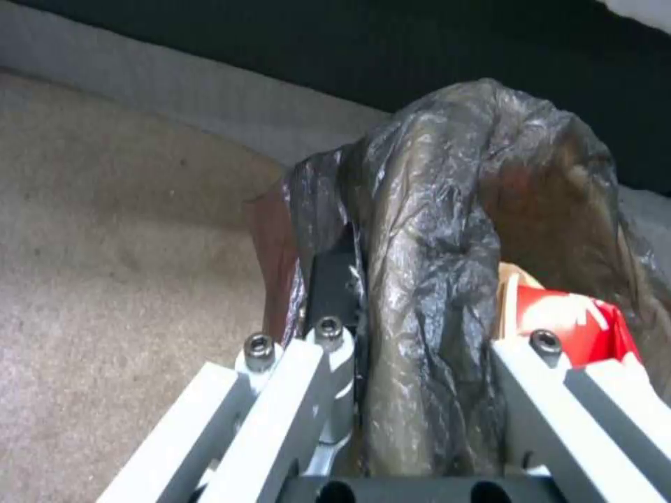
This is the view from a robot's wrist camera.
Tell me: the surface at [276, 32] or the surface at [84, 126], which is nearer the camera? the surface at [276, 32]
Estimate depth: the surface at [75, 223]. around 42.2 cm
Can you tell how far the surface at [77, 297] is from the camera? around 39.2 cm
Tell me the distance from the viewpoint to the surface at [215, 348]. around 41.1 cm
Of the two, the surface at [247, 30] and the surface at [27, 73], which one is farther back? the surface at [27, 73]
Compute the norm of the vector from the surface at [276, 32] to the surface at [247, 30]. around 2.5 cm
